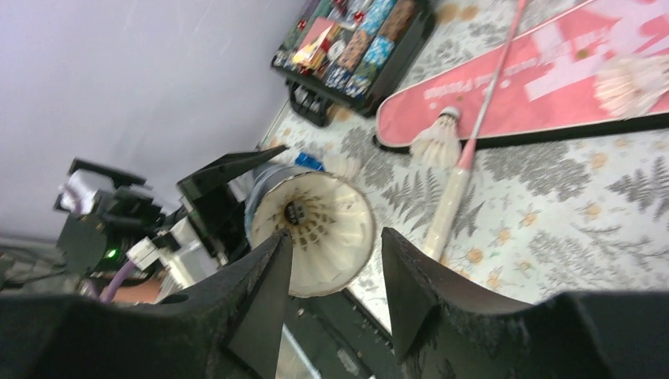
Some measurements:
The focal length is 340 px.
quick check: the white shuttlecock at 633,76 left or right of the tool tip
(a) right
(b) left
a
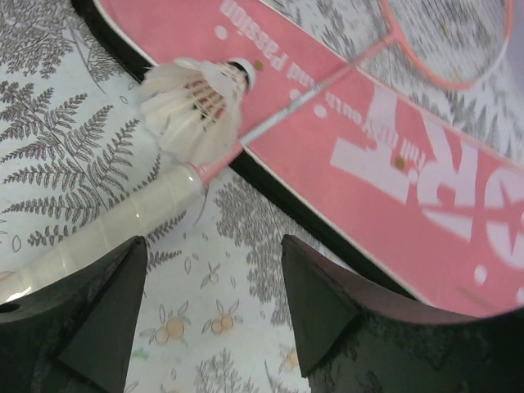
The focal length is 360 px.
quick check: the white shuttlecock at 192,90 left or right of the tool tip
(a) left
(b) right
a
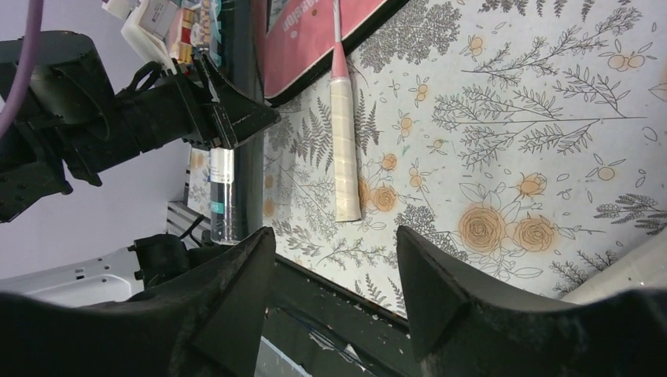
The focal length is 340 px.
quick check: the pink fabric racket bag at 295,47 left or right of the tool tip
(a) left
(b) right
a
